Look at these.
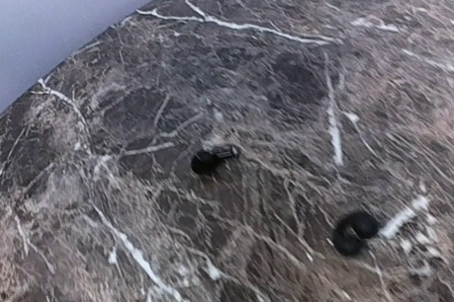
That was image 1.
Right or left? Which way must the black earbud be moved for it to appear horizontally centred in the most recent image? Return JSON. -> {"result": "left"}
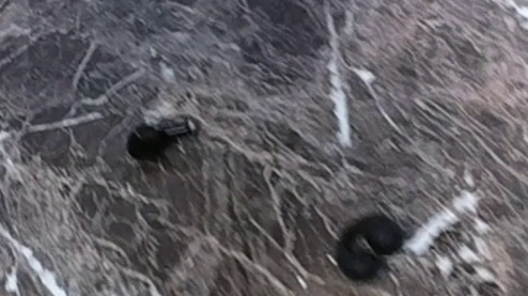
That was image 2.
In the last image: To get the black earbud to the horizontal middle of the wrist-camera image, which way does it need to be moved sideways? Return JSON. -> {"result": "left"}
